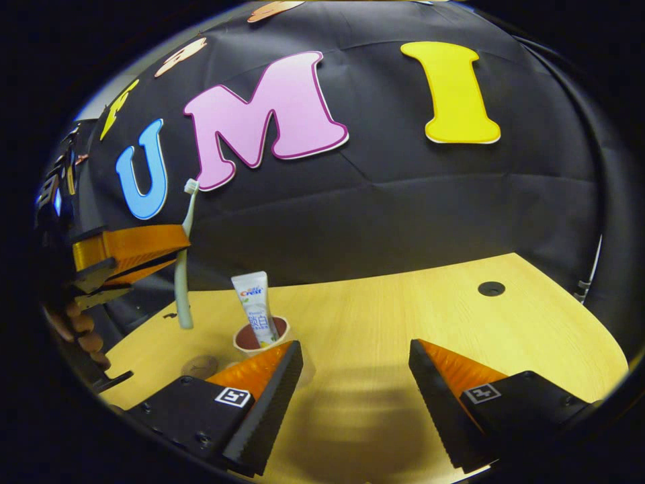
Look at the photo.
Operator: cup visible? Reply YES or NO.
Robot: YES
Operator: Range to pixel 351,296? Answer in m. Tell me briefly.
Robot: Close to 0.440 metres.
Operator: How far off is the toothpaste at 254,302 from pixel 193,168? Answer in m. Tell me briefly.
Robot: ~0.417 metres
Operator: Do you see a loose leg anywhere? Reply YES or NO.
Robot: NO
Operator: Give a pixel on the wooden desktop, and its distance along the optical axis in m.
Robot: 391,316, 0.328 metres
